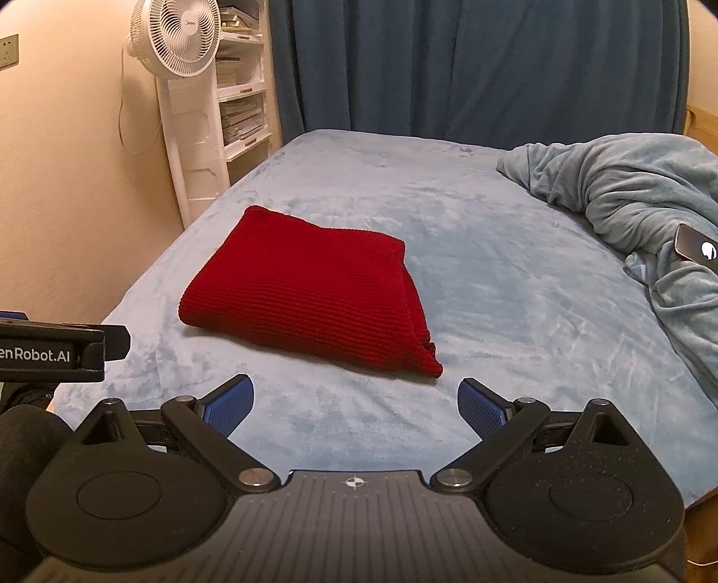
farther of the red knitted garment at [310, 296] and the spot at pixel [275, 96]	the spot at pixel [275, 96]
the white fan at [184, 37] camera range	60 centimetres
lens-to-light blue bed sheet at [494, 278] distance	55 centimetres
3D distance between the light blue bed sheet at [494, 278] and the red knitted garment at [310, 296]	33 centimetres
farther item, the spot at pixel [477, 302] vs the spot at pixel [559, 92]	the spot at pixel [559, 92]
